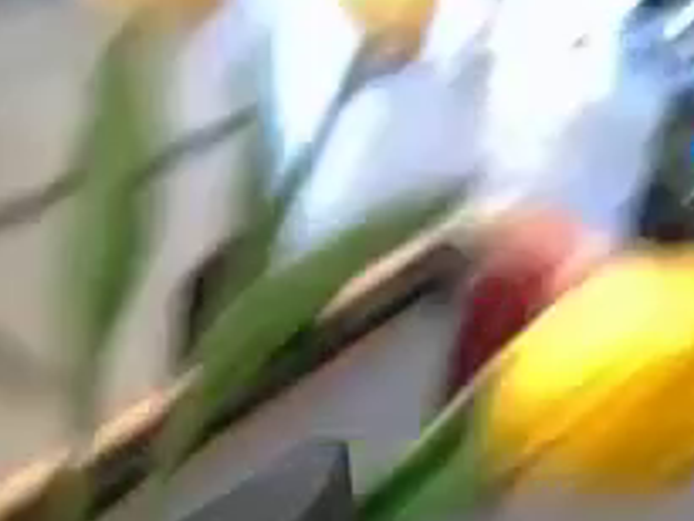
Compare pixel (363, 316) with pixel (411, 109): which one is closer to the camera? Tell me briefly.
Pixel (363, 316), by the look of it.

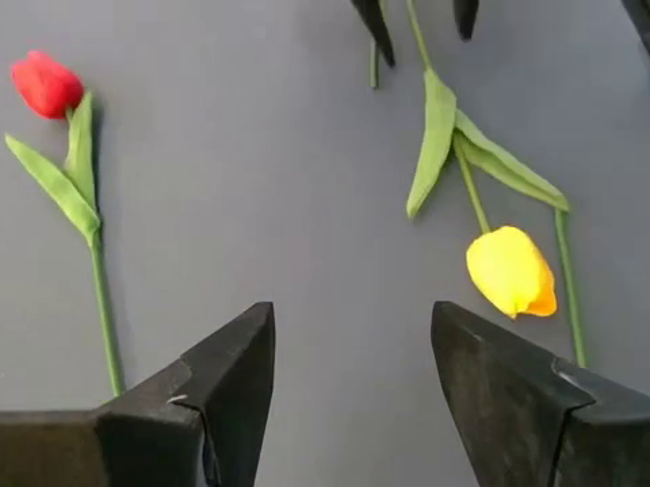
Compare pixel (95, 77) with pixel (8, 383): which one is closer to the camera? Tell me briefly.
Pixel (8, 383), by the look of it.

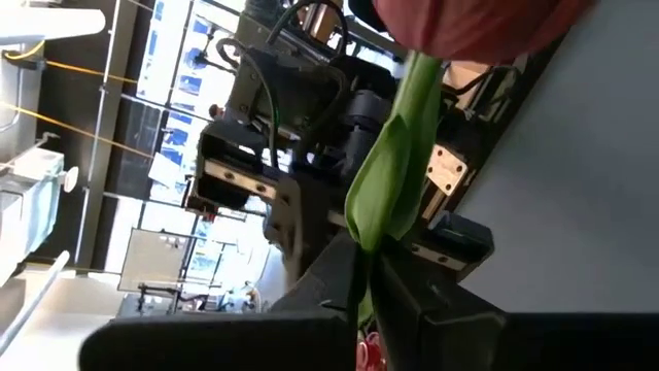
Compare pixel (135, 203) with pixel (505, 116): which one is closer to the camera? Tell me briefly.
Pixel (505, 116), by the look of it.

